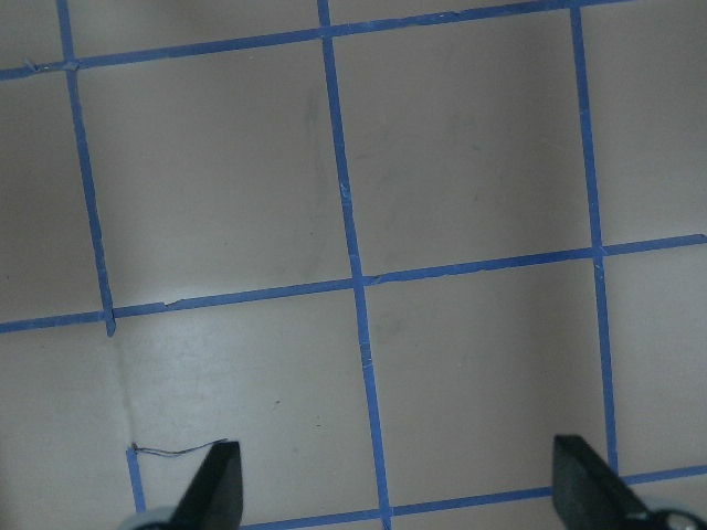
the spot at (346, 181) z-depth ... 0.49 meters
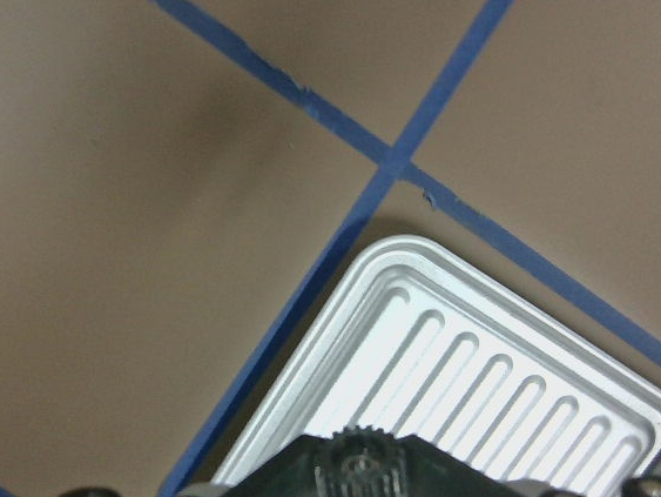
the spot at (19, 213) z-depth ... 0.24 meters
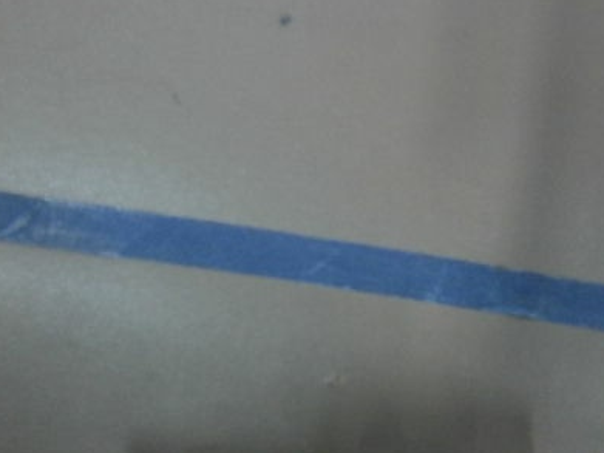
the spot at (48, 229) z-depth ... 0.15 meters
